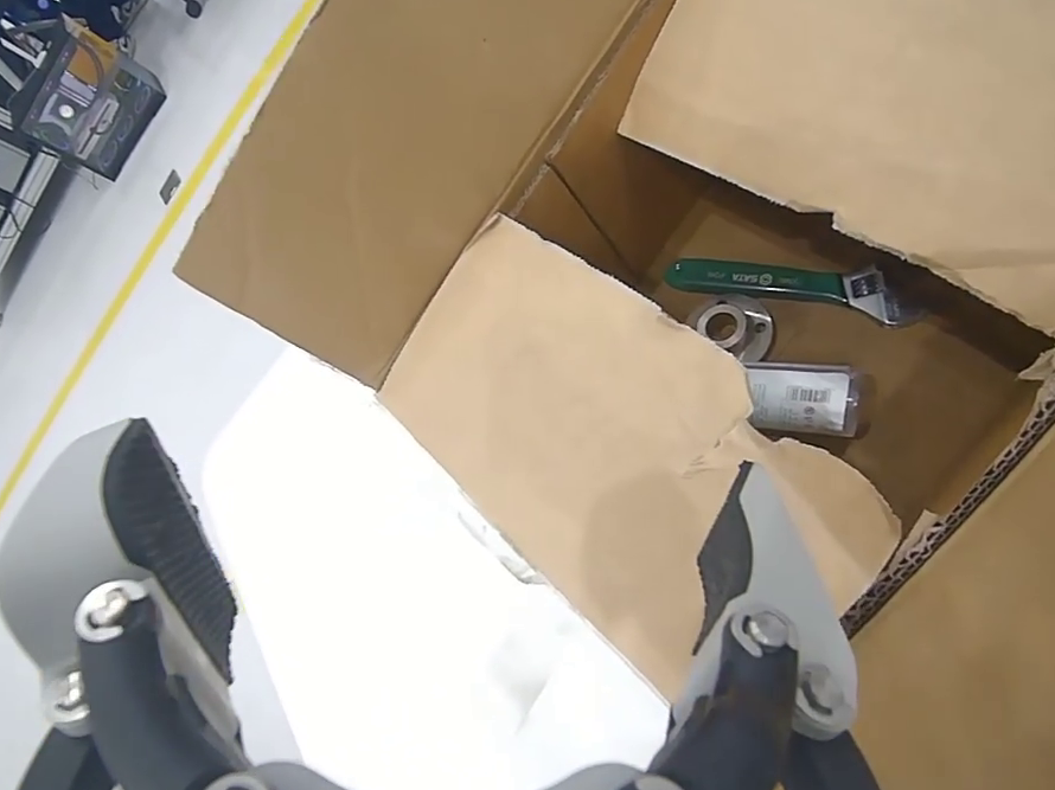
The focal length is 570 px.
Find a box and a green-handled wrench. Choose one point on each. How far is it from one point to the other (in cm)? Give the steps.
Box: pixel (436, 207), depth ≈ 29.3 cm
Green-handled wrench: pixel (863, 290), depth ≈ 31.2 cm
Difference in the image plane ≈ 24.4 cm
Depth difference = 31.2 − 29.3 = 1.9 cm
Distance = √(difference in the image plane² + depth difference²) = √(24.4² + 1.9²) = 24.5 cm
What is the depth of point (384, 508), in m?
0.52
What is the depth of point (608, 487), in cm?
23.4
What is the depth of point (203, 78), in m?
2.17
